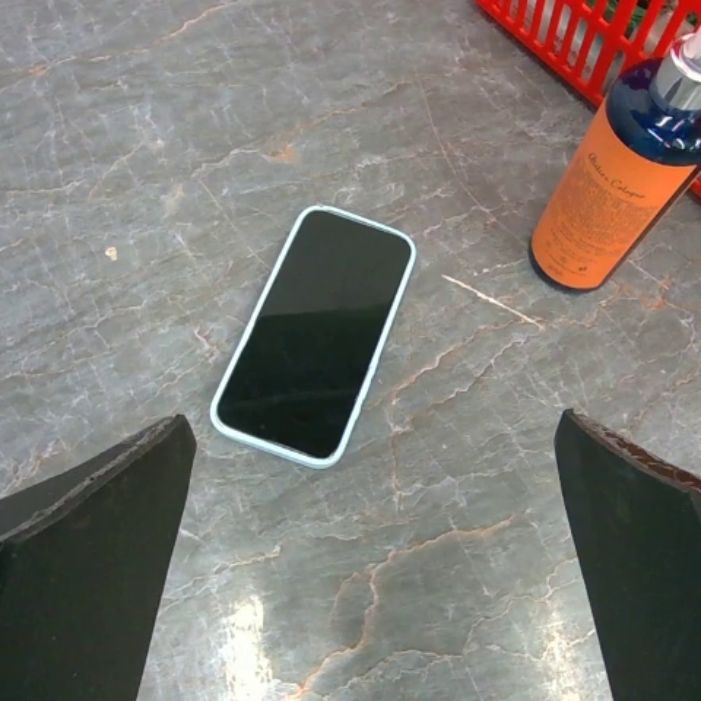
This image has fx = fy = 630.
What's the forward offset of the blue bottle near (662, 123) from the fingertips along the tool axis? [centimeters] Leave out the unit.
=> 16.5
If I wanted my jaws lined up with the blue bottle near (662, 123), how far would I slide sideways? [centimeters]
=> right 12.2
